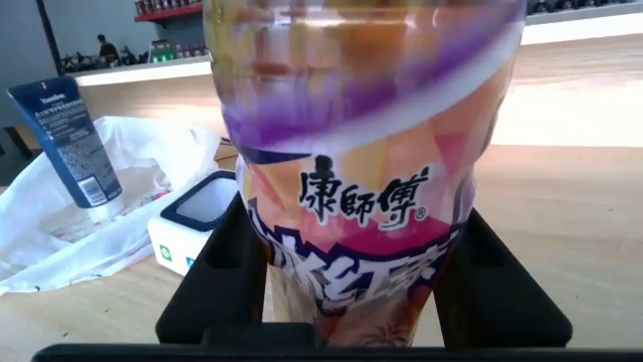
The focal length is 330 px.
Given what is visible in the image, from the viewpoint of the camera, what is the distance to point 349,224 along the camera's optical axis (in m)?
0.07

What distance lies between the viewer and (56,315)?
1.039ft

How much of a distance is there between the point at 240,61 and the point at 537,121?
518mm

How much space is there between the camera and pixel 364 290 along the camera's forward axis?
82mm

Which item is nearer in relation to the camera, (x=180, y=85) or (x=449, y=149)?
(x=449, y=149)

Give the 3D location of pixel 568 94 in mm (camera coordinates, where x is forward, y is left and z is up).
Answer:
(432, -325, 113)

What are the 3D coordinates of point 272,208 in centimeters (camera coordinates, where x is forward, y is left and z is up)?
(7.6, 1.1, -0.7)

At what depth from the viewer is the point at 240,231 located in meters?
0.10

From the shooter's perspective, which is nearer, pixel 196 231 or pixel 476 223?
pixel 476 223

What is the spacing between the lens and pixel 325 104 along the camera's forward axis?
0.06m

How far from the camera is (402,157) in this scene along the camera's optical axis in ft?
0.21

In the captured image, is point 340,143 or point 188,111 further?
point 188,111

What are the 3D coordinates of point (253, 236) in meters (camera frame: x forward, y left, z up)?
(0.092, 0.019, -0.016)

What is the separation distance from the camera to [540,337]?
6.5 centimetres

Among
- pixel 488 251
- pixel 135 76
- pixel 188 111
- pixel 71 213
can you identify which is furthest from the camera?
pixel 188 111

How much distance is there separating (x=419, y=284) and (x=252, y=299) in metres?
0.04

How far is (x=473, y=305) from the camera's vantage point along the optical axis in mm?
74

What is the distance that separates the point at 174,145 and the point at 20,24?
15.93 inches

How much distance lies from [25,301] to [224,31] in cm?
42.9

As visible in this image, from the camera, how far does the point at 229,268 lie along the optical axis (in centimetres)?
8.3

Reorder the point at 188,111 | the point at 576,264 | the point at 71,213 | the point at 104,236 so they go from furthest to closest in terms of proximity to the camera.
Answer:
the point at 188,111 → the point at 71,213 → the point at 104,236 → the point at 576,264

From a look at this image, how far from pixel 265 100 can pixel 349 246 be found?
0.118 feet

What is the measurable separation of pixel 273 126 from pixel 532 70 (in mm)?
491
